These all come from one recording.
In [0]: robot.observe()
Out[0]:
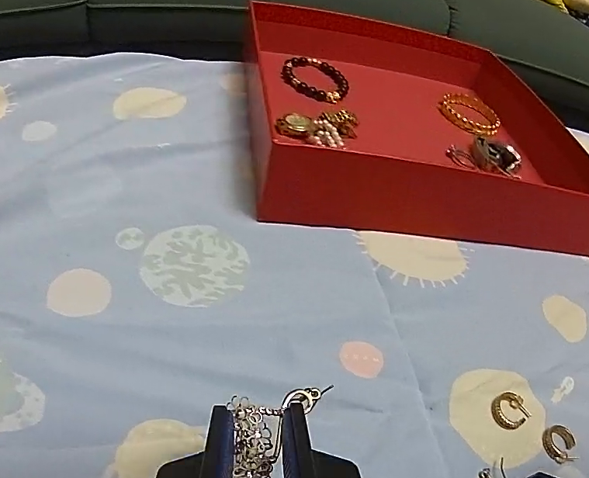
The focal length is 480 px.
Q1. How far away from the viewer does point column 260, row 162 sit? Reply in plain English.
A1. I'd estimate 0.245 m.

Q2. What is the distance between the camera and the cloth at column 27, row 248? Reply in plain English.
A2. Depth: 0.206 m.

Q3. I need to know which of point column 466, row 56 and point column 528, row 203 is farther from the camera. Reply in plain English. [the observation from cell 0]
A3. The farther one is point column 466, row 56.

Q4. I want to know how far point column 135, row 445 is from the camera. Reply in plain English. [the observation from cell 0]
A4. 0.152 m.

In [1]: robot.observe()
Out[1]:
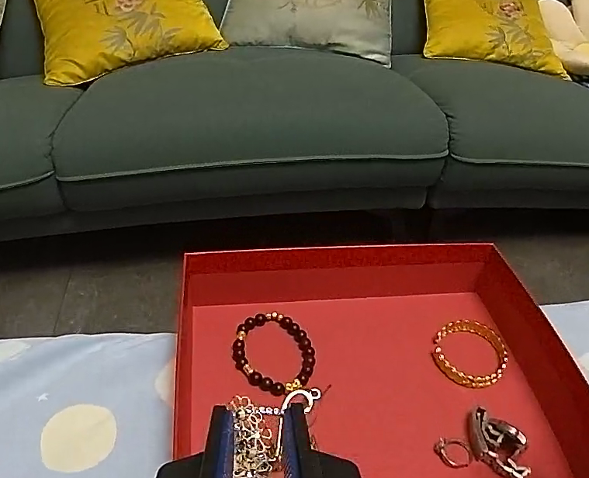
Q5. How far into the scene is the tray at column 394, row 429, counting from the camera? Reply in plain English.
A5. About 0.272 m.

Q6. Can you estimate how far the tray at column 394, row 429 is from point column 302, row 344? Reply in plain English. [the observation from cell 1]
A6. Looks like 0.087 m.

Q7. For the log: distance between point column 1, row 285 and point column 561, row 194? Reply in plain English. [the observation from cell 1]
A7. It's about 1.272 m.

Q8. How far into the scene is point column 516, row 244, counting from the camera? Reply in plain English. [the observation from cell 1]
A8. It's 1.158 m away.

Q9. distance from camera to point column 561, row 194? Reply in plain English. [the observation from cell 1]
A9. The depth is 0.953 m.

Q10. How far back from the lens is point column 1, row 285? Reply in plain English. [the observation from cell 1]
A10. 0.947 m or so.

